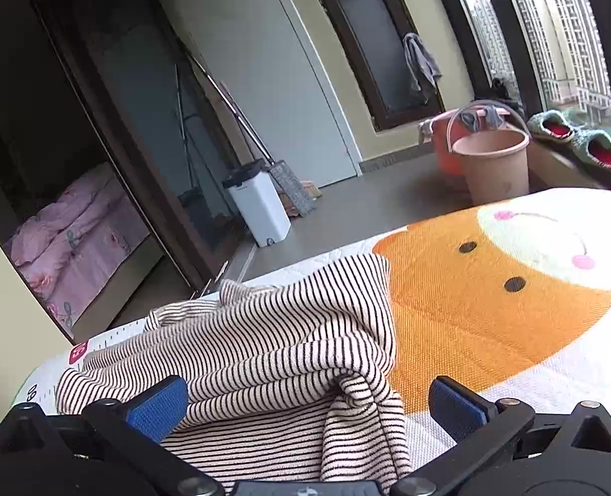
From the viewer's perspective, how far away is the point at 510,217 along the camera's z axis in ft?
0.911

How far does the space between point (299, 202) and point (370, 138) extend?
62.6 cm

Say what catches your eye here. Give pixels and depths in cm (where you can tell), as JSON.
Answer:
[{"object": "mat", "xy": [527, 311], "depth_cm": 18.9}, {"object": "window sill", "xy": [559, 163]}, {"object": "white bin", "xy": [261, 207], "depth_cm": 182.1}]

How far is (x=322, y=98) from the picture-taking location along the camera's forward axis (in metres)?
2.094

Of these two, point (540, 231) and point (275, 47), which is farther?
point (275, 47)

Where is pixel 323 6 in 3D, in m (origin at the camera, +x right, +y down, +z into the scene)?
(0.098, -1.419, 1.839)

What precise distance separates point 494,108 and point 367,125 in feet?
3.182

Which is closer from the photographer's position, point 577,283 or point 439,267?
point 577,283

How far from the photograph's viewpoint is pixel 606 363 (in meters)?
0.135

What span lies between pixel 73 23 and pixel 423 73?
1.812 meters

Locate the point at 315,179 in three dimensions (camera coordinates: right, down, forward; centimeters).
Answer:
(6.1, -43.4, 234.0)

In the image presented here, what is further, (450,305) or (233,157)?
(233,157)

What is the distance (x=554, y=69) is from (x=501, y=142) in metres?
0.384

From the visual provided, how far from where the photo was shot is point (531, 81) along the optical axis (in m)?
1.214

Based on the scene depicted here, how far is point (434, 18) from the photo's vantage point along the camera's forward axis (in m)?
1.757

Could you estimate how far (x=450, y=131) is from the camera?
52.84 inches

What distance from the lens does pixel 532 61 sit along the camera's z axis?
1150 mm

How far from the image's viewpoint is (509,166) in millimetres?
1134
